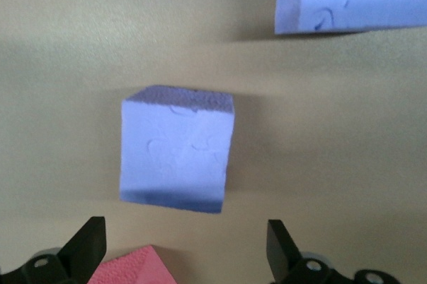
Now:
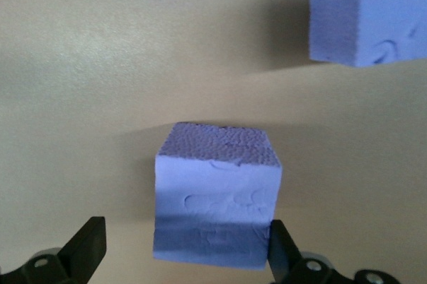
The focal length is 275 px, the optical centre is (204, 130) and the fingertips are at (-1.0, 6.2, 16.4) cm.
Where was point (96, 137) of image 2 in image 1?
[77, 95]
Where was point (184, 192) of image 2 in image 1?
[147, 135]
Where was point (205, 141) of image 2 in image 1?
[171, 96]
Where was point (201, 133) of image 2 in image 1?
[171, 92]
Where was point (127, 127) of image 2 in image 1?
[106, 88]
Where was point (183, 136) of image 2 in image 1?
[152, 92]
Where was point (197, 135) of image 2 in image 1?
[166, 92]
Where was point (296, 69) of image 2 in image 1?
[262, 42]
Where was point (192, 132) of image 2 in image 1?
[162, 90]
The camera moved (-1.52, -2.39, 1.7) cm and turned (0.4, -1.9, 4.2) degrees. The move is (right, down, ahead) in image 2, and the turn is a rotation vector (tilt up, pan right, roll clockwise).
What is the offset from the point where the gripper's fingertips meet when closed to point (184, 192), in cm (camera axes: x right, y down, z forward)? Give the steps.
Match in image 1: (147, 135)
Lens distortion: small
Corrected for the turn = (147, 135) rotated by (-0.4, 1.9, -4.2) degrees = (157, 141)
Parallax in y = 141 - 192 = -51 px
Pixels from centre = 141 - 130 = 11 px
Depth = (focal length × move down - pixels from centre × move ahead) / parallax = (275 × (-2.39) - 11 × 1.7) / (-51) = (-657.25 - 18.7) / (-51) = -675.95 / (-51) = 13.3 cm
Right of the camera = (x - centre x) × depth / focal length = (184 - 204) × 13.3 / 275 = -1.0 cm
Down from the camera = (y - centre y) × depth / focal length = (192 - 130) × 13.3 / 275 = 3.0 cm
From the fingertips = (right, down, depth) - fingertips = (-1.0, 3.0, 13.3) - (-1.0, 6.2, 16.4) = (0.0, -3.2, -3.1) cm
If I closed now, would that point be between the fingertips? no
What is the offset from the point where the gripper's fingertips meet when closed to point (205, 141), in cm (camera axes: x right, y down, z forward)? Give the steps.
Match in image 1: (171, 96)
Lens distortion: small
Corrected for the turn = (171, 96) rotated by (-0.4, 1.9, -4.2) degrees = (178, 100)
Parallax in y = 100 - 141 = -41 px
Pixels from centre = 100 - 130 = -30 px
Depth = (focal length × move down - pixels from centre × move ahead) / parallax = (275 × (-2.39) - (-30) × 1.7) / (-41) = (-657.25 - (-51)) / (-41) = -606.25 / (-41) = 14.8 cm
Right of the camera = (x - centre x) × depth / focal length = (205 - 204) × 14.8 / 275 = 0.1 cm
Down from the camera = (y - centre y) × depth / focal length = (141 - 130) × 14.8 / 275 = 0.6 cm
From the fingertips = (right, down, depth) - fingertips = (0.1, 0.6, 14.8) - (-1.0, 6.2, 16.4) = (1.1, -5.6, -1.6) cm
If I closed now, would that point be between the fingertips? no
